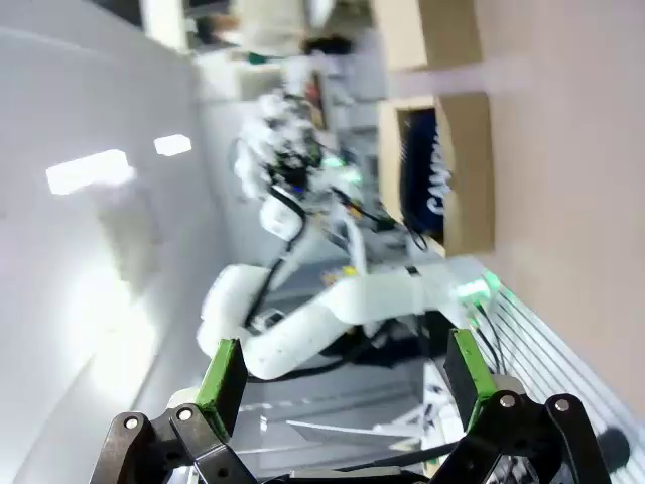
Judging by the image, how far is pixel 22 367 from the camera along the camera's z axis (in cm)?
127.7

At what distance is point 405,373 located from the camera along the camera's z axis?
162.22 inches

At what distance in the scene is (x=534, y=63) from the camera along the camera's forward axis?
0.333 metres

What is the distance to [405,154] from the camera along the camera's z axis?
57.5cm

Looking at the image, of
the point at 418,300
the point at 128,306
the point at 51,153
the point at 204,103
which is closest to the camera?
the point at 418,300

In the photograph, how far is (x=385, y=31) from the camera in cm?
55.0

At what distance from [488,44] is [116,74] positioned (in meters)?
3.497

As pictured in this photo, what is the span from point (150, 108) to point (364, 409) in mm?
4105

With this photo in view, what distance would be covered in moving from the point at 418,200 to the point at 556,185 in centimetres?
26.7

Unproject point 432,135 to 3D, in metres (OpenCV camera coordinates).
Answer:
(0.176, -0.183, 0.553)

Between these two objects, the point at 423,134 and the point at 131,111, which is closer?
the point at 423,134

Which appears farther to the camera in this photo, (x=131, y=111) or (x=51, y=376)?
(x=131, y=111)

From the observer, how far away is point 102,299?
2184mm

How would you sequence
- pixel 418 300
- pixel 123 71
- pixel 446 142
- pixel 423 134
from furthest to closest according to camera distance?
1. pixel 123 71
2. pixel 418 300
3. pixel 423 134
4. pixel 446 142

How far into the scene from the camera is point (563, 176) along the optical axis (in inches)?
13.37

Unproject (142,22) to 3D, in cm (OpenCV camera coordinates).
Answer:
(-275.0, -346.1, 436.6)

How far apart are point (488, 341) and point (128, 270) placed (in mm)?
2682

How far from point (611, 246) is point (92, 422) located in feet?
7.940

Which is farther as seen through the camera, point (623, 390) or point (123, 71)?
point (123, 71)

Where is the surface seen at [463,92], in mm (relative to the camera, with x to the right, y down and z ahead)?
(224, -252, 522)

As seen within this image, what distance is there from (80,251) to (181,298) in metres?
1.760

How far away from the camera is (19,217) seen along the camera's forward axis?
1.456 metres

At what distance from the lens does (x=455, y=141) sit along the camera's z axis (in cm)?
47.1
